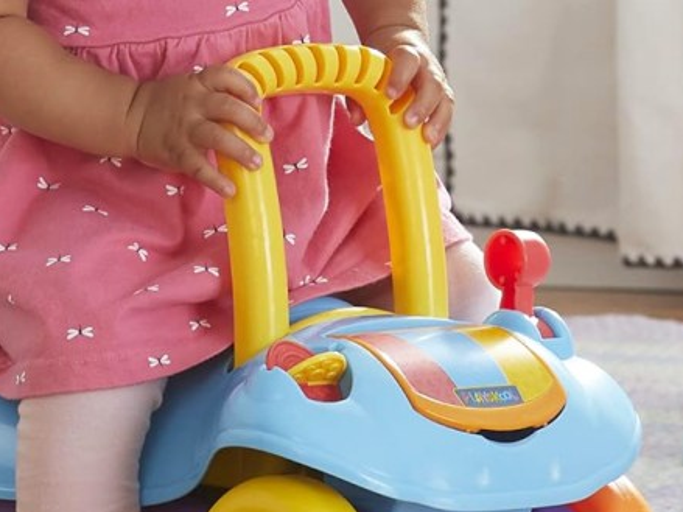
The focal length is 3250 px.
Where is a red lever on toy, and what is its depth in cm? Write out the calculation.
Pixel: (517, 266)
Edge pixels: (511, 231), (523, 312)
Size in pixels = sqrt((523 - 511)^2 + (312 - 231)^2) = 82 px
Actual size ≈ 4.5 cm
Depth = focal length * actual size / size in pixels = 3250 * 4.5 / 82 = 178.4 cm
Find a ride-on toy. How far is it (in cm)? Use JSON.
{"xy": [291, 450], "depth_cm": 159.5}
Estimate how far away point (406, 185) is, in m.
1.768
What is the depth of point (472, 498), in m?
1.612
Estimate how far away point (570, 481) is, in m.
1.639
